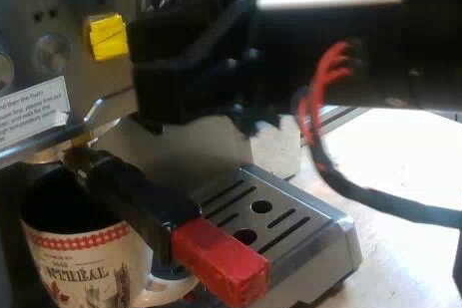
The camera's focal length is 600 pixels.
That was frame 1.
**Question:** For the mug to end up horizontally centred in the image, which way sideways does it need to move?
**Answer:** right

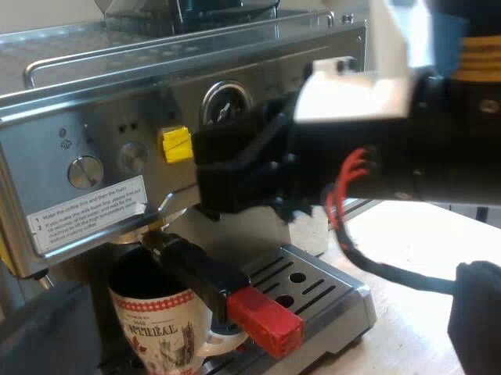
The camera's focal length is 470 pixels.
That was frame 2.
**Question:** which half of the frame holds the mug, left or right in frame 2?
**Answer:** left

